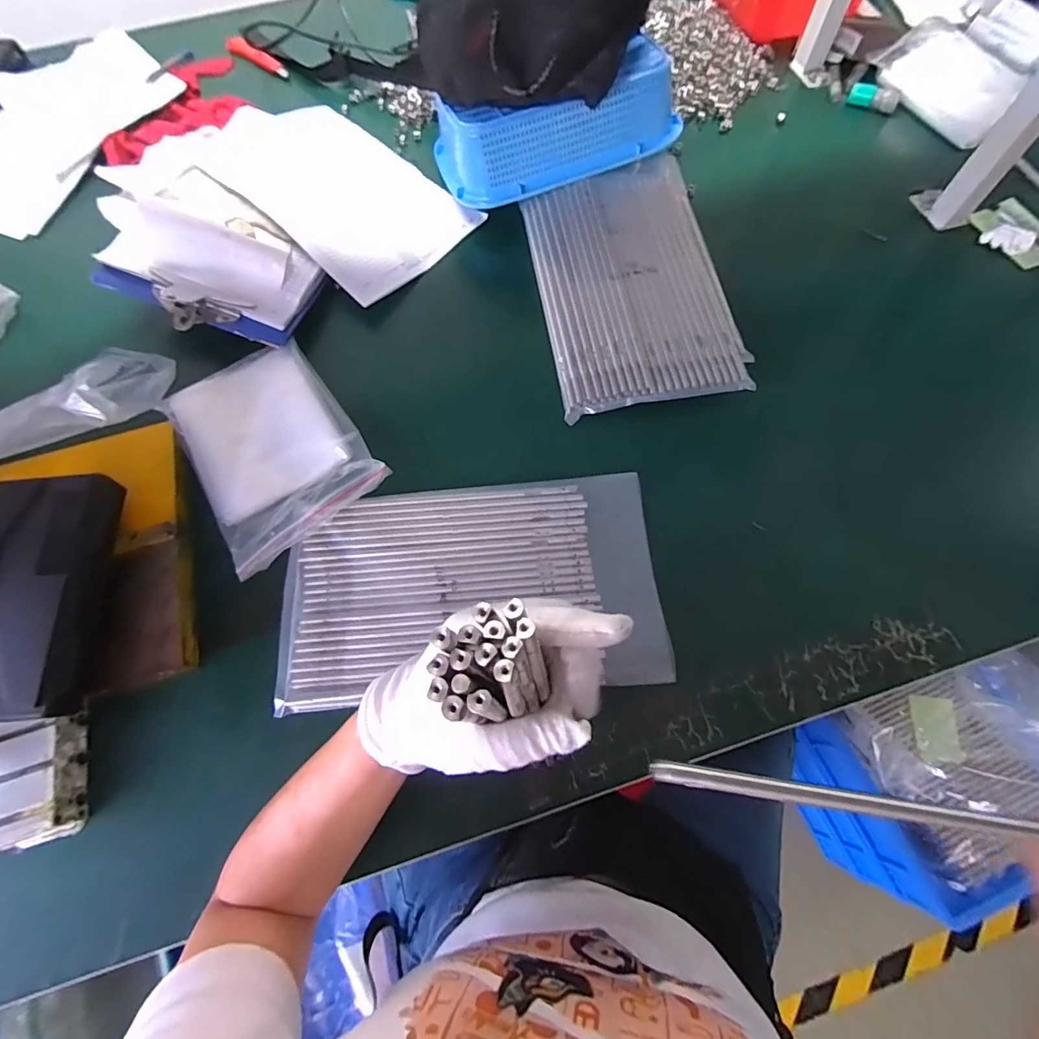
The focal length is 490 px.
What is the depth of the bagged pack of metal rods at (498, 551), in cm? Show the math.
Edge pixels: (281, 611), (655, 581)
Physical span ≈ 33.6 cm
Span in the image = sqrt((655 - 281)^2 + (611 - 581)^2) = 375 px
Depth = focal length * physical span / span in the image = 490 * 33.6 / 375 = 43.9 cm
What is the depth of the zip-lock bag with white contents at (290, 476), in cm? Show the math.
Edge pixels: (203, 379), (315, 530)
Physical span ≈ 18.7 cm
Span in the image = sqrt((315 - 203)^2 + (530 - 379)^2) = 188 px
Depth = focal length * physical span / span in the image = 490 * 18.7 / 188 = 48.7 cm
